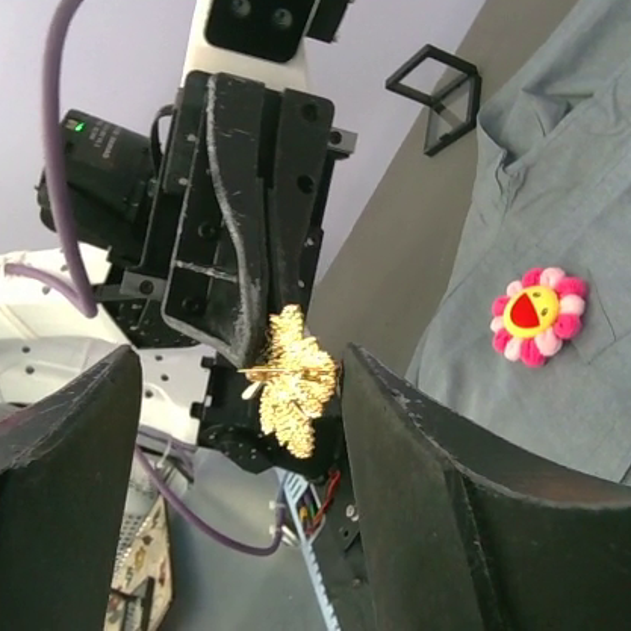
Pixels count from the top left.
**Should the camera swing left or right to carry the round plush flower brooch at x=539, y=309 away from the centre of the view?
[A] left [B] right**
A

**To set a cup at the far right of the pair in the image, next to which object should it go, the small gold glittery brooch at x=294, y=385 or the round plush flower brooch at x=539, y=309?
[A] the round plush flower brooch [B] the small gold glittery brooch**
A

